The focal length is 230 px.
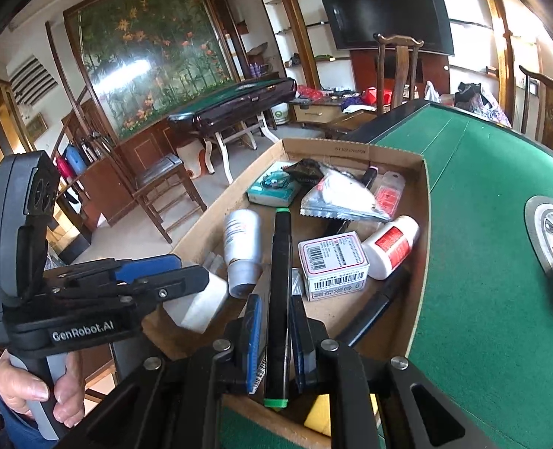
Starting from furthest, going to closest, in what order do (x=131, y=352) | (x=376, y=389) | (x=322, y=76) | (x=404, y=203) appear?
1. (x=322, y=76)
2. (x=404, y=203)
3. (x=131, y=352)
4. (x=376, y=389)

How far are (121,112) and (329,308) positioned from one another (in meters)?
2.901

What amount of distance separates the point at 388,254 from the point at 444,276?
0.233 feet

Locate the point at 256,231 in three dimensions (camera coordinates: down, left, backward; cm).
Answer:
(0.6, 1.8, -20.6)

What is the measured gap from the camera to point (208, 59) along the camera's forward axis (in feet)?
7.759

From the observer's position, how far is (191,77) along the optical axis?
234.5 cm

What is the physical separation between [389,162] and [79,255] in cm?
307.1

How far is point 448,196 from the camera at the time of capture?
0.229 metres

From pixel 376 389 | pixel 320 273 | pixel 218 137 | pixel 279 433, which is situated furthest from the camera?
pixel 218 137

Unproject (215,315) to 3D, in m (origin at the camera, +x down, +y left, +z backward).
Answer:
(0.076, 0.051, -0.177)

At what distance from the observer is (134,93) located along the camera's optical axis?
77.83 inches

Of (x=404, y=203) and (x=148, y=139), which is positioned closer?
(x=404, y=203)

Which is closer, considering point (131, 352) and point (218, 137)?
point (131, 352)

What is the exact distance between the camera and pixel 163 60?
2.011 m

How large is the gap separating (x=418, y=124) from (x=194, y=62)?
297.1 cm

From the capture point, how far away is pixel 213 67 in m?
2.463

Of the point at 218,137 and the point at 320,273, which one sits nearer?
the point at 320,273

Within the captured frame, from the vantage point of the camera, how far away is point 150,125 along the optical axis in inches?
86.99

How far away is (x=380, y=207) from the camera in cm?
18.0

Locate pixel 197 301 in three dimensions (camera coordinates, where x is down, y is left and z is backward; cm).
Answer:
(5.8, 6.0, -16.0)

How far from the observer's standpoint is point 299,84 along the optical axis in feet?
8.468

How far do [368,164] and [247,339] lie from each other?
0.275 meters

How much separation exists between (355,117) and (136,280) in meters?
1.469
